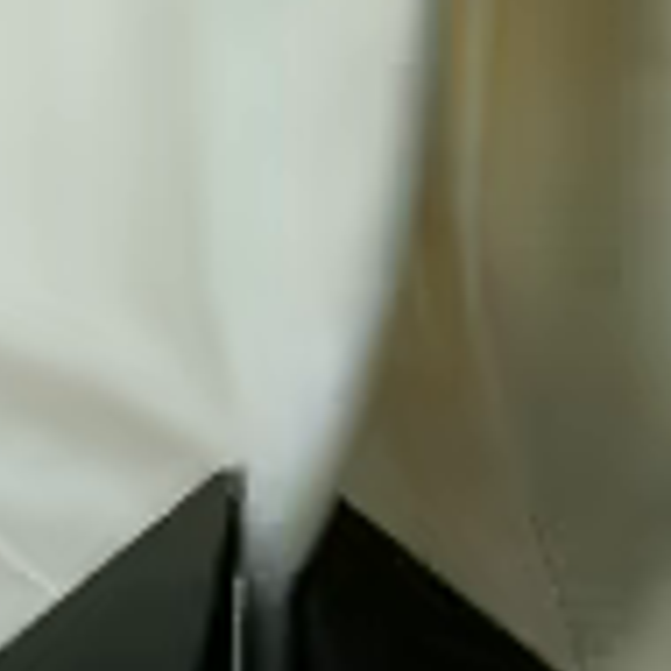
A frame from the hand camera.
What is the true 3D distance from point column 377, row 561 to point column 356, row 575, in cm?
0.4 centimetres
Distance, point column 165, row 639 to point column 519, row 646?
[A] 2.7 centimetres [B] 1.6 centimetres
A
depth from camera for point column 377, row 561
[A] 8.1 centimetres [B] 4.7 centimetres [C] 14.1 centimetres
C
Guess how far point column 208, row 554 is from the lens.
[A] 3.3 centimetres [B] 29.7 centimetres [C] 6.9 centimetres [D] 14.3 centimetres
D
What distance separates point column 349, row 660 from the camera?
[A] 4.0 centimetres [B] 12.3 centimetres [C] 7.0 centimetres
B
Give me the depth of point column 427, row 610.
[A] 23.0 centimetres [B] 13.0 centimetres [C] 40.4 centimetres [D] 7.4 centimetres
B
